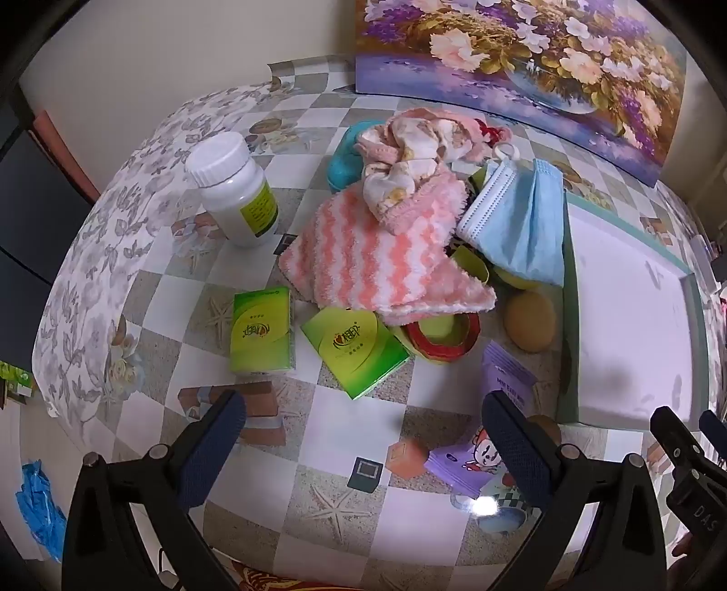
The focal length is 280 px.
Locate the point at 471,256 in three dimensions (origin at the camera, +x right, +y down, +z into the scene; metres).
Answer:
(0.076, -0.039, 0.179)

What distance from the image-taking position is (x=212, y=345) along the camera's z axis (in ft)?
0.699

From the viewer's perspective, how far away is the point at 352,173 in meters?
0.159

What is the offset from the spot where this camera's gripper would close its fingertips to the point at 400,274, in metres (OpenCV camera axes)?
(0.021, -0.055, 0.018)

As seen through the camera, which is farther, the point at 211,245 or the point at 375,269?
the point at 211,245

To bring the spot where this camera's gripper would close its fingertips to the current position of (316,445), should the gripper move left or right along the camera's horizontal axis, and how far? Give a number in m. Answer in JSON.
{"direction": "left", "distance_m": 0.033}

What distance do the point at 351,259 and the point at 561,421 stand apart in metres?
0.198

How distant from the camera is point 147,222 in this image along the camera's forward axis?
0.281m

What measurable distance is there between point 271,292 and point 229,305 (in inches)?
2.17

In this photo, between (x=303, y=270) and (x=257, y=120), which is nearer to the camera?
(x=303, y=270)

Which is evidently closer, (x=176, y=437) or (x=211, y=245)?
(x=176, y=437)

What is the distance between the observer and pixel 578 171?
10.68 inches

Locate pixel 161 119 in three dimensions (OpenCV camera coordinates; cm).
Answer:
(-50.0, -47.8, 42.7)

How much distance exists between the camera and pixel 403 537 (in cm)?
15.2

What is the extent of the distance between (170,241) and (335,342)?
0.244 metres

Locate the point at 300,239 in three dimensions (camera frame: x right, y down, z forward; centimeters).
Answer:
(-5.1, -6.0, 22.0)

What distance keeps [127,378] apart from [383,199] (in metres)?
0.291

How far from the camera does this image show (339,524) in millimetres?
158

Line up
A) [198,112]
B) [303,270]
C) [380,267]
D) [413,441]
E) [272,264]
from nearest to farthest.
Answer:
[380,267]
[413,441]
[303,270]
[272,264]
[198,112]

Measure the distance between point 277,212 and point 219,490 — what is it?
250mm

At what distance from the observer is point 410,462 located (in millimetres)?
174

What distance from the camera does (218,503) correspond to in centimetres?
16.4

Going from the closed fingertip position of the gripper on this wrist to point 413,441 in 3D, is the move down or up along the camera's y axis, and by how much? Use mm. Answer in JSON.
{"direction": "down", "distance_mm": 56}

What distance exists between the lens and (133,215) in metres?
0.292

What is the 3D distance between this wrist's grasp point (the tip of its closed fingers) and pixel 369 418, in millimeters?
70

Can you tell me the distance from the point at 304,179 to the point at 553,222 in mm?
245

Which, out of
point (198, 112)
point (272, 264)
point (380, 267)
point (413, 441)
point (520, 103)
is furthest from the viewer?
point (198, 112)
